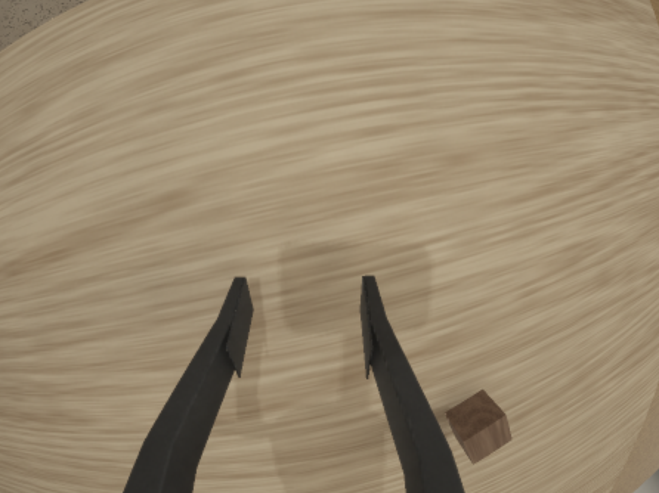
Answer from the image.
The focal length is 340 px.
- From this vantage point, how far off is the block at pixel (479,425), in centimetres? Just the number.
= 15.2
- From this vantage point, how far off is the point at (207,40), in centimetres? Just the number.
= 12.0
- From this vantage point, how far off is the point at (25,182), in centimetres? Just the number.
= 12.0
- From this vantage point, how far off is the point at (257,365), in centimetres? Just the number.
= 15.3
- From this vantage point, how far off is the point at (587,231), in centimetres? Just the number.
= 16.4
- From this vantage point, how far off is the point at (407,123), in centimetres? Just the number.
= 13.9
